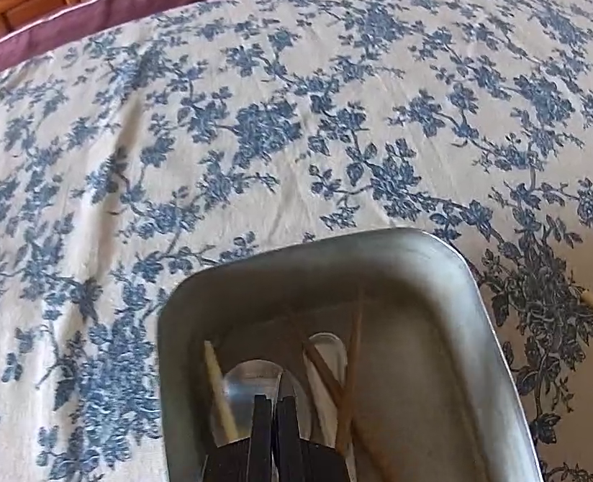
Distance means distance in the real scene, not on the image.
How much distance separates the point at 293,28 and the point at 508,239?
290mm

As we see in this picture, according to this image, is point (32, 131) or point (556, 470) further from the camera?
point (32, 131)

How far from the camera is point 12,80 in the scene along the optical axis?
17.26 inches

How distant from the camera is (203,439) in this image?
0.538ft

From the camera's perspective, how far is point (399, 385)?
0.612 ft

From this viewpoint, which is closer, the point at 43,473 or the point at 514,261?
the point at 43,473

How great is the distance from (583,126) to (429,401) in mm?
258

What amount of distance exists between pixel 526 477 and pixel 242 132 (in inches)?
10.51

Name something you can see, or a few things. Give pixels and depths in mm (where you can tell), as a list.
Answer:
- metal spoon (250,385)
- metal tray (483,314): 149 mm

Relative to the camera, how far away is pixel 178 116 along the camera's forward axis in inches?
12.87

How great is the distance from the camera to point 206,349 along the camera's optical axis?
18.5 centimetres

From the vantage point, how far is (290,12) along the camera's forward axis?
42.3 cm

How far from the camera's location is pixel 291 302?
0.649ft

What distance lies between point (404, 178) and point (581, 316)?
0.132 metres

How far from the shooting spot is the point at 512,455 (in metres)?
0.133

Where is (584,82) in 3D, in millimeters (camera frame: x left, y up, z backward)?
(-264, 155, -328)

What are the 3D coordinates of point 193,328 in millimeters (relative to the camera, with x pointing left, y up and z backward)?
(43, -36, -176)

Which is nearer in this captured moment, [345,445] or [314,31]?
[345,445]
